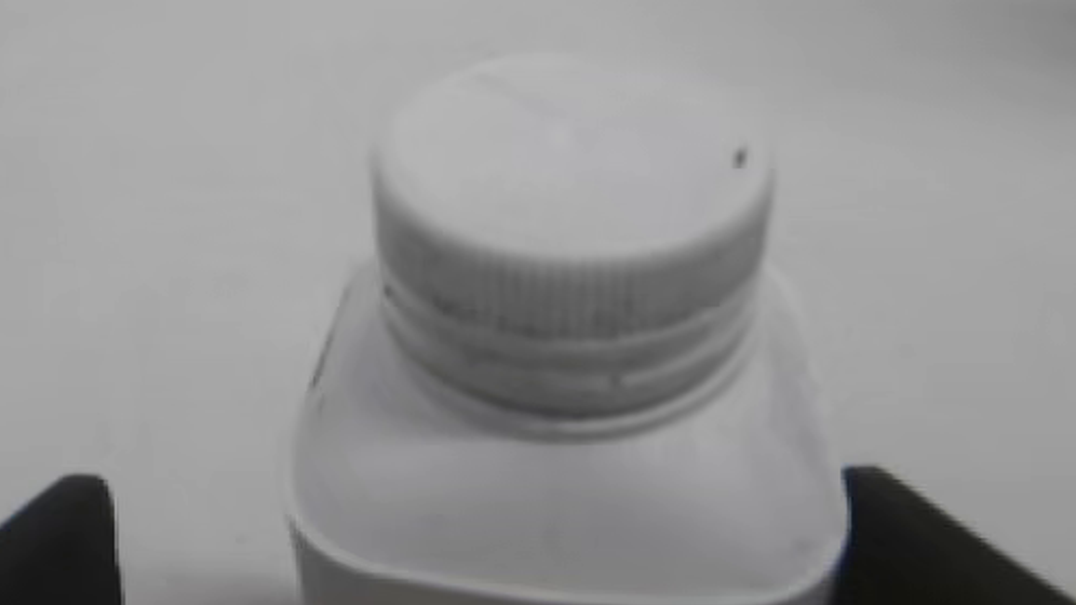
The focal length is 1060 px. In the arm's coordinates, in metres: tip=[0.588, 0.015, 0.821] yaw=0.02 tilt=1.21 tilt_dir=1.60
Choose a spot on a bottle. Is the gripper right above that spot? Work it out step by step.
Bottle: at (565, 513)
Going straight down, the gripper lands at: (467, 550)
Offset right in the picture: about 0.010 m
Offset up in the picture: about -0.009 m (measured in the arm's xy plane; from this camera angle, the point appears above the landing spot)
Picture right, in the arm's axes = (cos(yaw), sin(yaw)) = (cos(0.02), sin(0.02)) = (1.000, 0.020)
Picture up, in the arm's axes = (-sin(yaw), cos(yaw)) = (-0.020, 1.000)
Move = offset right * picture right + offset up * picture up = 0.010 * (1.000, 0.020) + (-0.009) * (-0.020, 1.000) = (0.010, -0.009) m
Target = tip + move = (0.588, 0.015) + (0.010, -0.009) = (0.598, 0.006) m
Length of the move = sqrt(0.010^2 + (-0.009)^2) = 0.013 m
Lined up (within 0.02 m)? 0.013 < 0.02, so yes
